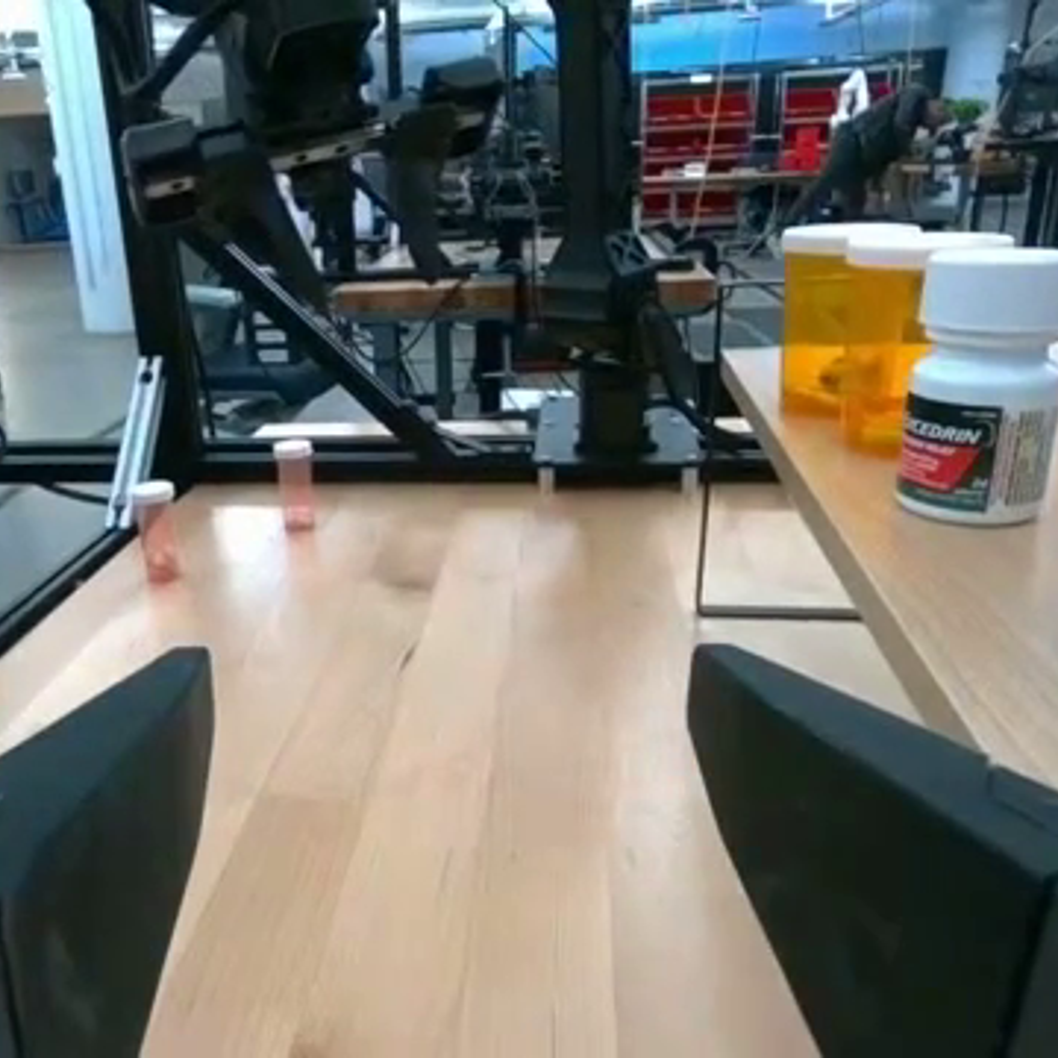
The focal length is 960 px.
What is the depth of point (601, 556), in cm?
62.3
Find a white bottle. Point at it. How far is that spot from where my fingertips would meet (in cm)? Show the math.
Where the fingertips would meet: pixel (482, 694), depth ≈ 10.9 cm
White bottle: pixel (1003, 292), depth ≈ 22.8 cm
Ahead = object depth − fingertip depth = 22.8 − 10.9 = 11.9 cm
Right of the fingertips ≈ 13.7 cm
Down from the fingertips ≈ -7.6 cm
Total distance = √(ahead² + right² + down²) = √(11.9² + 13.7² + (-7.6)²) = 19.7 cm
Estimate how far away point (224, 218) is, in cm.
45.2
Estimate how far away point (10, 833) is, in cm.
6.4
